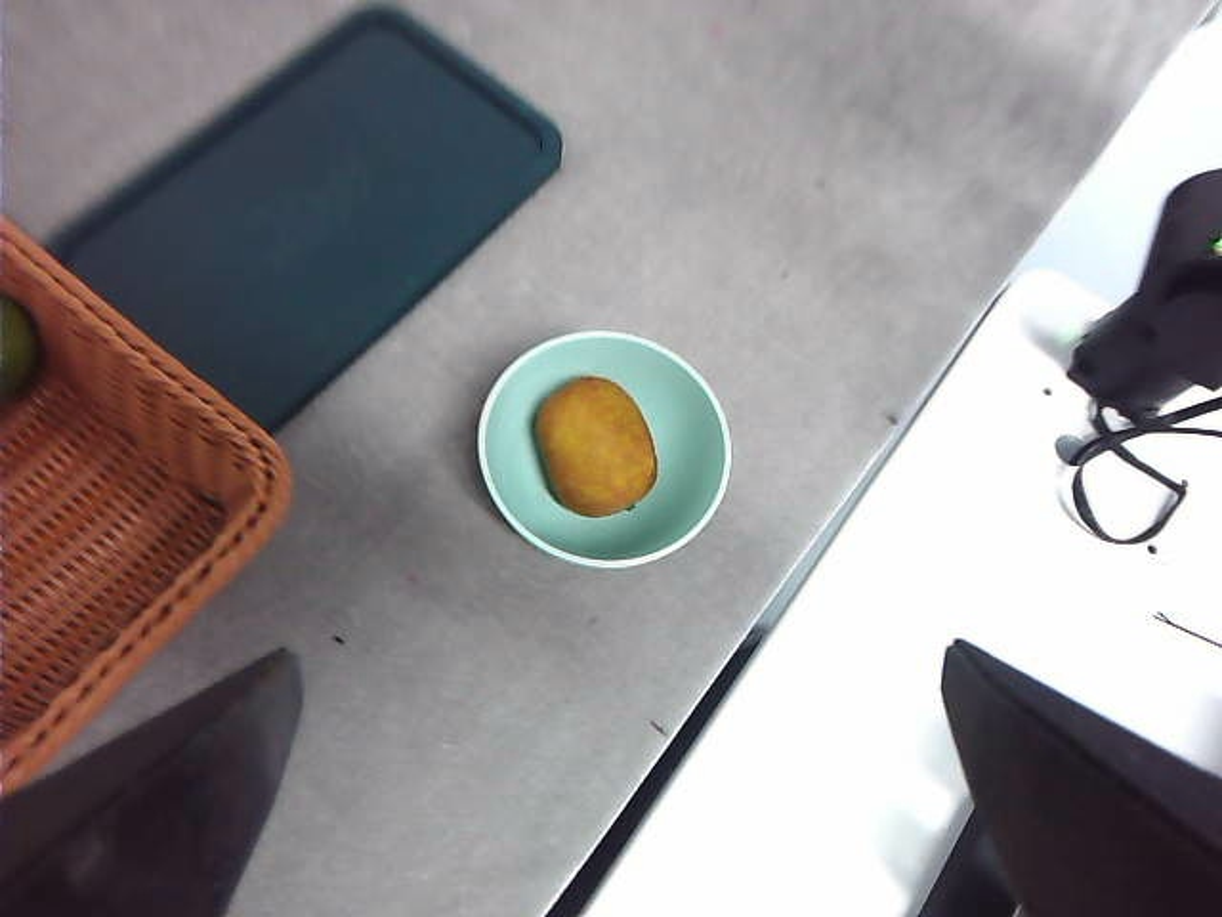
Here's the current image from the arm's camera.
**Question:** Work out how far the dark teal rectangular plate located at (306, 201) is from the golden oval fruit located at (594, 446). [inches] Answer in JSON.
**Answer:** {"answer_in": 9.0}

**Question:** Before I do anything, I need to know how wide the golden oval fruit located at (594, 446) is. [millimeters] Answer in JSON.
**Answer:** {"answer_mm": 58}

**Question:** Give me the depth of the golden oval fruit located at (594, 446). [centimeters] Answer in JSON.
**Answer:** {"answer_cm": 42.8}

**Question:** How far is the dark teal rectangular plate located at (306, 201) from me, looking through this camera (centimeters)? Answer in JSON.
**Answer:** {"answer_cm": 49.7}

